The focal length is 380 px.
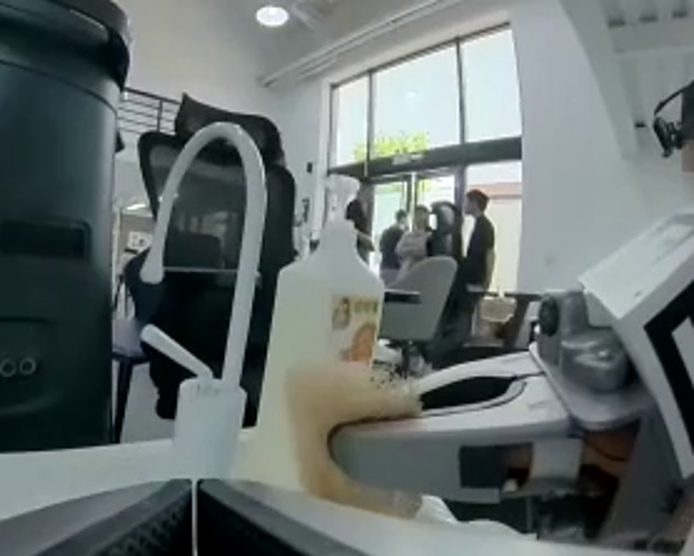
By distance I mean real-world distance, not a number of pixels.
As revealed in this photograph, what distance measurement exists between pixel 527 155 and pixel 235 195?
4.483 m

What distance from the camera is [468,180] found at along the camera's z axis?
17.531ft

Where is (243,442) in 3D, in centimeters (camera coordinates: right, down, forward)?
(-10.3, 18.1, 37.9)

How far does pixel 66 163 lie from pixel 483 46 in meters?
6.022

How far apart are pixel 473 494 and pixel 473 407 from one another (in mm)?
36

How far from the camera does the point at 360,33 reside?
5.388m

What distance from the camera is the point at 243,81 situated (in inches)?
242.47

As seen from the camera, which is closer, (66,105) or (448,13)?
(66,105)

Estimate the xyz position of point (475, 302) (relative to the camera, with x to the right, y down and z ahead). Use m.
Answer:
(0.658, 0.122, 2.034)

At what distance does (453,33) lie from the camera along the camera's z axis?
16.601 feet

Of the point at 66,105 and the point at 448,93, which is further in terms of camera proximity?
the point at 448,93

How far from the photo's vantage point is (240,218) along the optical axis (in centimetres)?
102.5

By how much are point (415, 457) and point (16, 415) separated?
45.2 cm

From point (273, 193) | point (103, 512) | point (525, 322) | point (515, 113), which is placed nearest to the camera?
point (103, 512)

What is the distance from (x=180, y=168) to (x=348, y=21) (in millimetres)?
6352

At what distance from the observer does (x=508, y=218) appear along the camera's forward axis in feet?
16.419

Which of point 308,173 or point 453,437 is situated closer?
point 453,437

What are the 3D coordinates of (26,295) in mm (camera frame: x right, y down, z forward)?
(-362, 18, 324)

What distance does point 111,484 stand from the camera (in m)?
0.252

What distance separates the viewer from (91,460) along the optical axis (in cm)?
25.3

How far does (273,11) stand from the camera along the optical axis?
527.4 centimetres

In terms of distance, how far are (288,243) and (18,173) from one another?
85.1 cm

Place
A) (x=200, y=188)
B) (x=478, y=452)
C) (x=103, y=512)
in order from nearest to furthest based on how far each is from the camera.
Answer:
(x=103, y=512) → (x=478, y=452) → (x=200, y=188)
